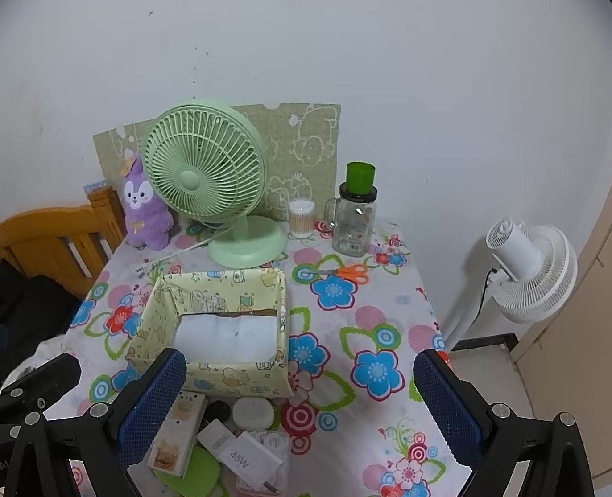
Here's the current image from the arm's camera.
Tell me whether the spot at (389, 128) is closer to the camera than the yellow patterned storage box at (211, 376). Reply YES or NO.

NO.

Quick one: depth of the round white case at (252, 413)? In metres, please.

About 0.293 m.

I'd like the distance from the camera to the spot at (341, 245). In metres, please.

About 0.557 m.

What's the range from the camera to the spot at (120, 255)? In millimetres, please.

About 569 mm.

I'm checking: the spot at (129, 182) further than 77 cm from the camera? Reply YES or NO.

NO.

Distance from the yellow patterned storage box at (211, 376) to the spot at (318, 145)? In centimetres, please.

About 48.9 cm.

